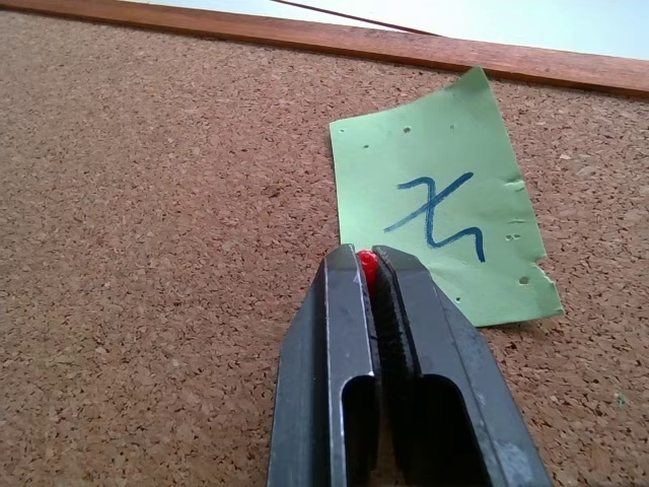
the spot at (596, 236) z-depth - 10.3 centimetres
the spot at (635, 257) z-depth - 9.9 centimetres
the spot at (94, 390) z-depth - 9.6 centimetres
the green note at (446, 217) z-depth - 11.2 centimetres
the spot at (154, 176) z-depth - 13.5 centimetres
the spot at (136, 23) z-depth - 19.7 centimetres
